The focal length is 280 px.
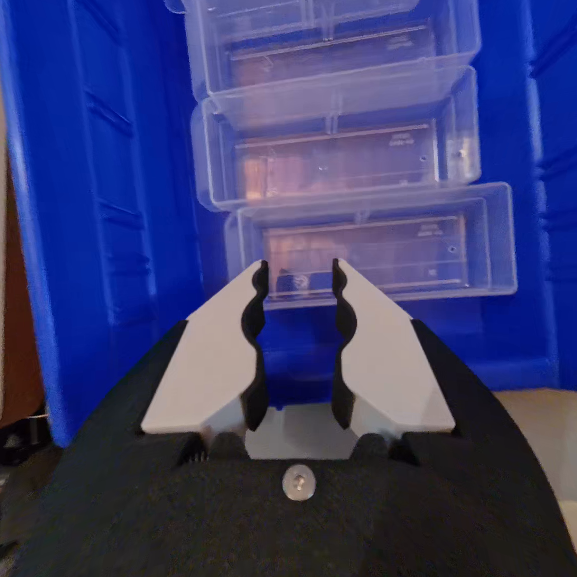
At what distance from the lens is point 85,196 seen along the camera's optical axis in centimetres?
12.0

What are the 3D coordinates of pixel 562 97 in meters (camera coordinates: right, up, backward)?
(0.113, 0.078, -0.109)

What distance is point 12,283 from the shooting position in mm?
216

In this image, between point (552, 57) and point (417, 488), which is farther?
point (552, 57)

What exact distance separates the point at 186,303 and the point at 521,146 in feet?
0.65

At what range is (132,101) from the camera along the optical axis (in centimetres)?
15.1

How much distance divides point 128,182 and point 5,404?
201mm

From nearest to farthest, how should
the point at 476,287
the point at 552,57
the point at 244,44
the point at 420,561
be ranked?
the point at 420,561
the point at 552,57
the point at 476,287
the point at 244,44

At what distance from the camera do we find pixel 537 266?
126mm

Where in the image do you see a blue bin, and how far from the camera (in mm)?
(91, 191), 123 mm

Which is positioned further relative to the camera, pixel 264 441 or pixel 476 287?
pixel 264 441

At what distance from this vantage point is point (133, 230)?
14.3cm

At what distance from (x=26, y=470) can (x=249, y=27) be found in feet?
5.06

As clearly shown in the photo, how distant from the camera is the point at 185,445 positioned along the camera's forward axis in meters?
0.06

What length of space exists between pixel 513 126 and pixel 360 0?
11.7cm

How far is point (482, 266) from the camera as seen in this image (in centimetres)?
15.5

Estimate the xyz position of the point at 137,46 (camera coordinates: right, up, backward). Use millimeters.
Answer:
(-81, 131, -158)

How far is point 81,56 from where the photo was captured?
126mm
